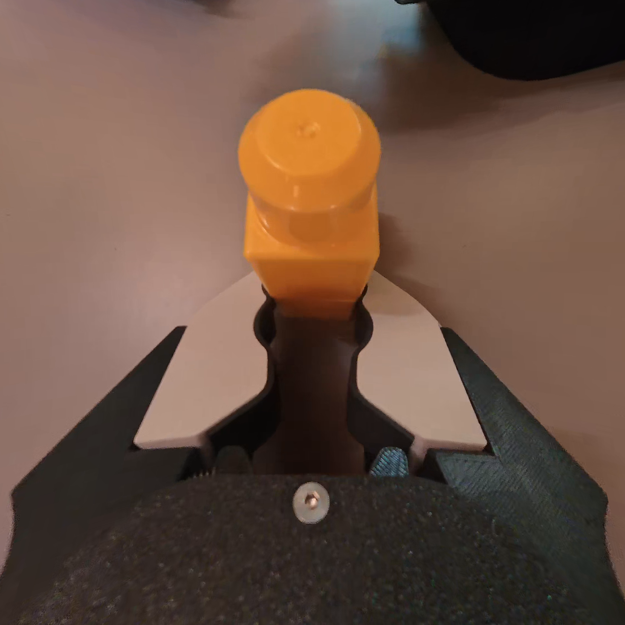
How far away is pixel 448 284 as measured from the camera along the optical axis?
0.490ft

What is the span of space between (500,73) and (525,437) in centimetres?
20.9

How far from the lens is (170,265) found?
155mm

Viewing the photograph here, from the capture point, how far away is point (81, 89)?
0.590 feet

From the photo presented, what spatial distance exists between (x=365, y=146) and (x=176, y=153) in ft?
0.520

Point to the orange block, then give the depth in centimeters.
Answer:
(309, 205), 5.4 centimeters

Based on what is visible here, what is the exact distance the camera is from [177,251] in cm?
15.7

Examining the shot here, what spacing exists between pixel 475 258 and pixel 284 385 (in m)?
0.114

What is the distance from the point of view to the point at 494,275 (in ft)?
0.490

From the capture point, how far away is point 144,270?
155mm

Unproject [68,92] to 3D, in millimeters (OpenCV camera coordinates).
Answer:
(-150, -136, 179)

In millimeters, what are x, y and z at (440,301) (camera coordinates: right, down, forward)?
(63, -6, 148)

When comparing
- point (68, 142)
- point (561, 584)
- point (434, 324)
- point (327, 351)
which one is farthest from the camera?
point (68, 142)

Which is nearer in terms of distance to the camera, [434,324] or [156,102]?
[434,324]

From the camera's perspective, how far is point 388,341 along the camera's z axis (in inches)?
3.46

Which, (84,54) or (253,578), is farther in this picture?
(84,54)

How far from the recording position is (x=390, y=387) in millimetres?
75

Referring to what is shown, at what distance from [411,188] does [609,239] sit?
0.337 feet
